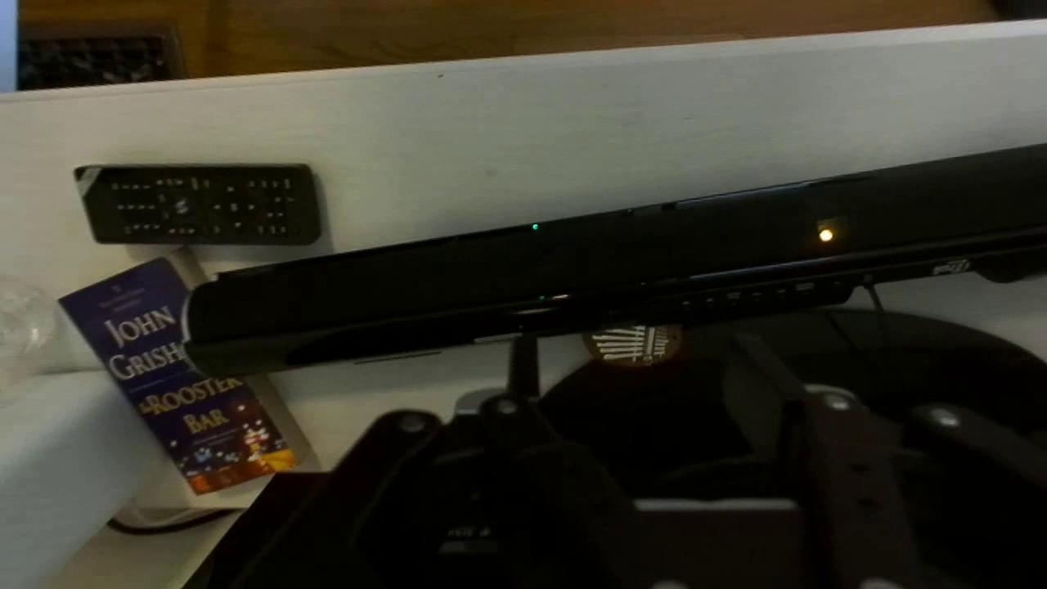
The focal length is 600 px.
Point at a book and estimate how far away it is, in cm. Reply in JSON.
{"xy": [172, 368], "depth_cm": 46.0}
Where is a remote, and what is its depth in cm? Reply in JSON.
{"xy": [199, 205], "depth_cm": 41.4}
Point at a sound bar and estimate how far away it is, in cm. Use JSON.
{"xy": [409, 286], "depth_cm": 37.6}
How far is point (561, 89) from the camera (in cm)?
38.9
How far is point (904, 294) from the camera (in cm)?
41.9
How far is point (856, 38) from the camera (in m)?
0.366
